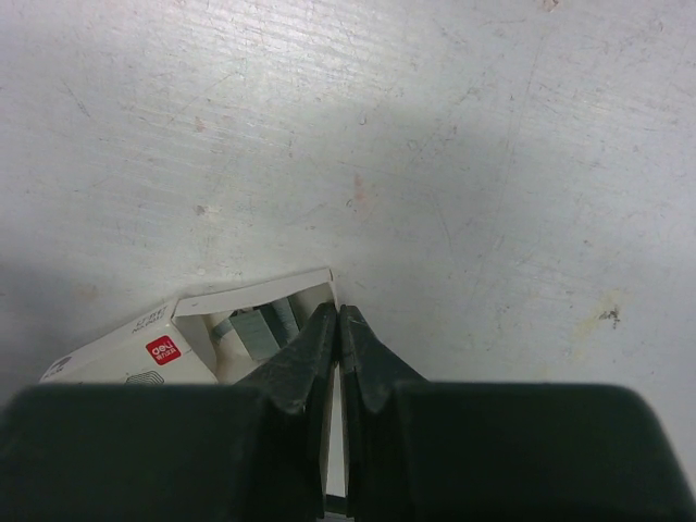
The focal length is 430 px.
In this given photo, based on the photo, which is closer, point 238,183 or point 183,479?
point 183,479

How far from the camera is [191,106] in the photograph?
0.130 meters

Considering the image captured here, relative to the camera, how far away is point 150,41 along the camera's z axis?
0.407 feet

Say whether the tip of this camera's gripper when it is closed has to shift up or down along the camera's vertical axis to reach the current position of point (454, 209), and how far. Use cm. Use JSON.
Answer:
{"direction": "up", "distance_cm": 3.5}

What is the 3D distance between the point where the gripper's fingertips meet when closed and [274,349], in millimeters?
26

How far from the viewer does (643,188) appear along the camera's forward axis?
0.138 meters

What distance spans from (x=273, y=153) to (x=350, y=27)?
43 millimetres

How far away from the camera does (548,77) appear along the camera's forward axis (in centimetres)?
12.7

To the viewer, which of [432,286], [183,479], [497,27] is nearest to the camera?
[183,479]

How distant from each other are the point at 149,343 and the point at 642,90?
17.3 centimetres

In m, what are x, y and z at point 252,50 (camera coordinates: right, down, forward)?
(-0.027, -0.061, 0.125)

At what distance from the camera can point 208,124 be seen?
132 millimetres

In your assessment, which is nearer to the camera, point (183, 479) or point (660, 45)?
point (183, 479)

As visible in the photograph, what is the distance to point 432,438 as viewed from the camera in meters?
0.031

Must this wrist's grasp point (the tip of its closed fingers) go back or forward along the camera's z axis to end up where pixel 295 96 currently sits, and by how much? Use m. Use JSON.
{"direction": "back", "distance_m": 0.020}

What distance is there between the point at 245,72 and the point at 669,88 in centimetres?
12.8

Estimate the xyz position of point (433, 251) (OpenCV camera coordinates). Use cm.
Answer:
(2.9, -0.3, 14.4)

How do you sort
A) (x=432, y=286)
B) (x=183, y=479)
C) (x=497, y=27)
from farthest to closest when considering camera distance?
(x=432, y=286)
(x=497, y=27)
(x=183, y=479)

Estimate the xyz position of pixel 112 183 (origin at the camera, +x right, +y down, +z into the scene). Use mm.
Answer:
(-75, -25, 137)

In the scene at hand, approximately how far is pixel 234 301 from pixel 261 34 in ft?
0.273

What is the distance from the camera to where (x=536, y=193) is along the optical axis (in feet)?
0.454

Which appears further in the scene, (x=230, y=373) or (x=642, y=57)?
(x=230, y=373)

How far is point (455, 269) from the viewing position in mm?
146

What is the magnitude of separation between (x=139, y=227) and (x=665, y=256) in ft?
0.584

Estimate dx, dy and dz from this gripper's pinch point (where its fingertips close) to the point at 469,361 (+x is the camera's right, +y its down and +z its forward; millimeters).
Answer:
(48, 19, 8)

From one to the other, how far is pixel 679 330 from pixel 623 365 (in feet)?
0.075

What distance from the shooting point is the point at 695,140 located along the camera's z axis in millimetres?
133
